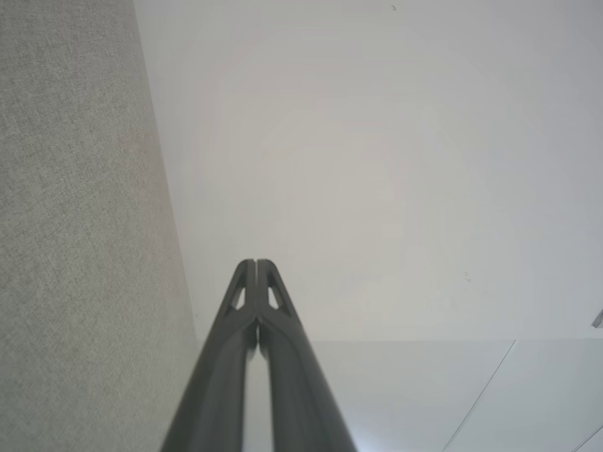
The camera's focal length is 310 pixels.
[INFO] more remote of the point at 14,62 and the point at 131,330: The point at 131,330
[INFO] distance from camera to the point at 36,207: 16.0 centimeters
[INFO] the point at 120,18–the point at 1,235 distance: 24.5 centimeters
